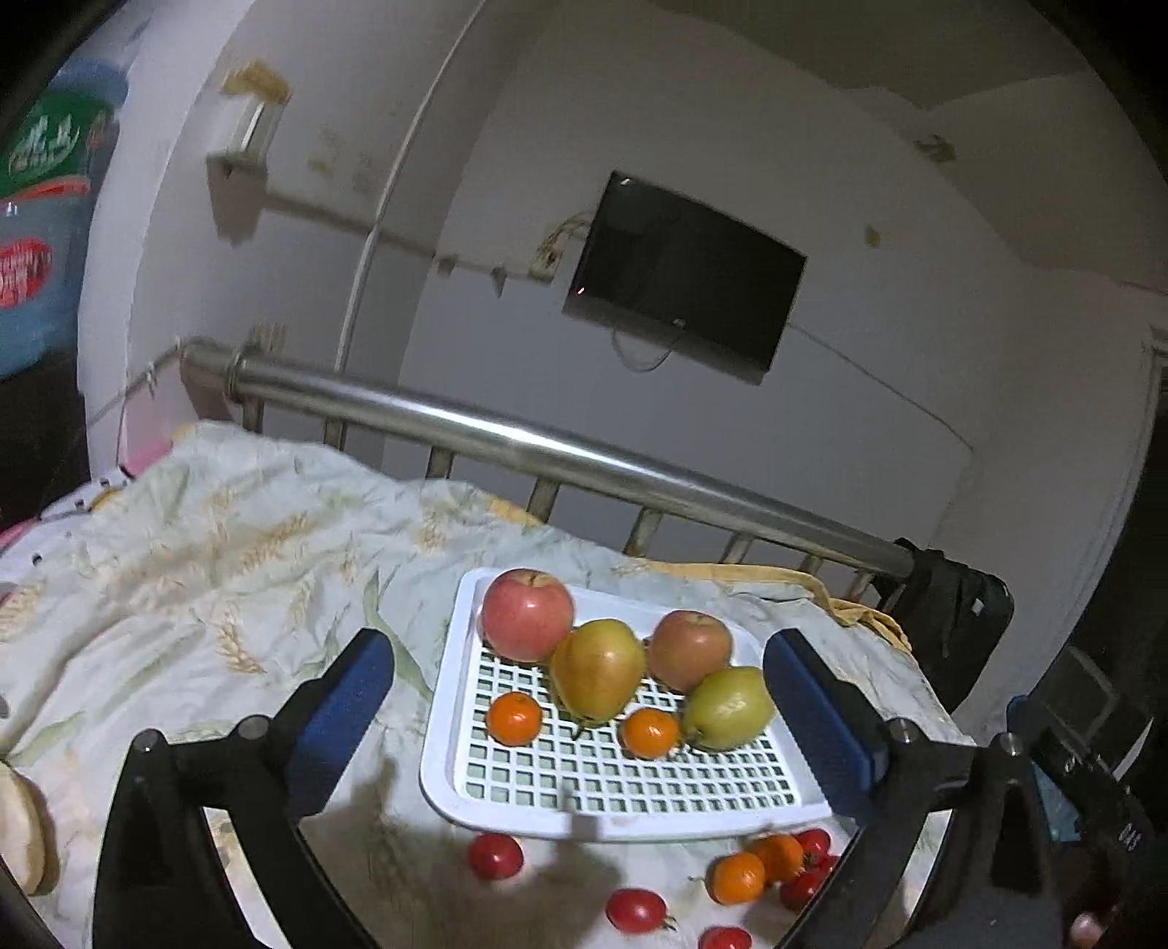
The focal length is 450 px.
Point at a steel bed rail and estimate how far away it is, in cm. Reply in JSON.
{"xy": [245, 374], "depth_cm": 44.3}
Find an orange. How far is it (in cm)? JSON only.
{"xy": [512, 716], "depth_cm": 26.6}
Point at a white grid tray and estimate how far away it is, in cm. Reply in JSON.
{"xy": [537, 789], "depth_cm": 24.4}
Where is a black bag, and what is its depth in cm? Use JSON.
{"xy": [955, 611], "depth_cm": 64.4}
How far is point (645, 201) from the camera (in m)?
1.214
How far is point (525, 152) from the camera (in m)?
1.189
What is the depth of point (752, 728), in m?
0.299
